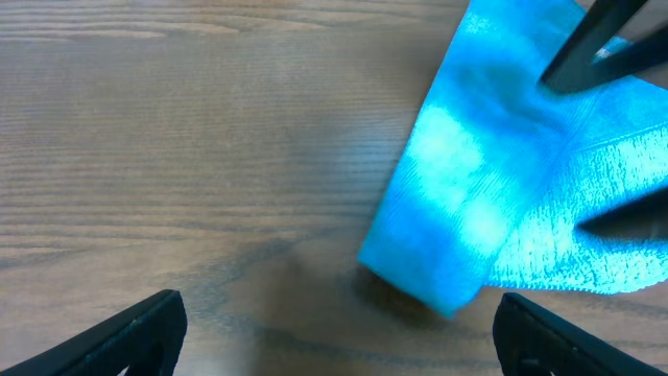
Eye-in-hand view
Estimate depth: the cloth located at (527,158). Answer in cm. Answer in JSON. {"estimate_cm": 22.2}
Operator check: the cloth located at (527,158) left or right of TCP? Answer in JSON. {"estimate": "right"}
